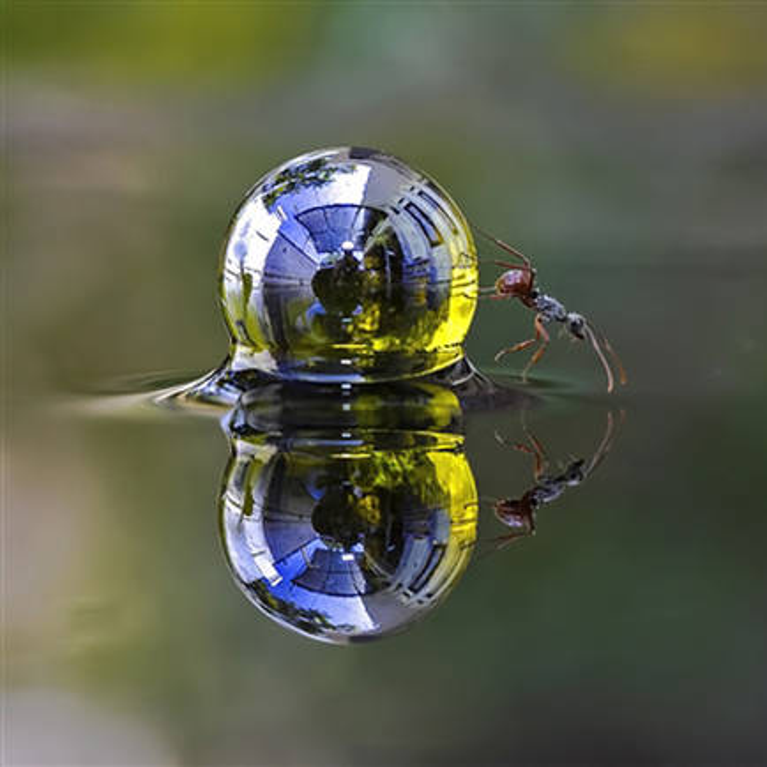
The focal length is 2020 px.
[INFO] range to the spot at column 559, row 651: 2.7in
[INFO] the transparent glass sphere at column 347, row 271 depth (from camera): 3.4in
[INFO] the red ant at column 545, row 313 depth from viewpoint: 4.1in
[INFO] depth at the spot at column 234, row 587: 2.9in
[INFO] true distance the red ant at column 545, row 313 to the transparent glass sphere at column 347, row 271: 0.7in
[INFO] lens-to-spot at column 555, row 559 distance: 3.0in
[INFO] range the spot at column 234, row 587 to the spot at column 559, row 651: 0.5in
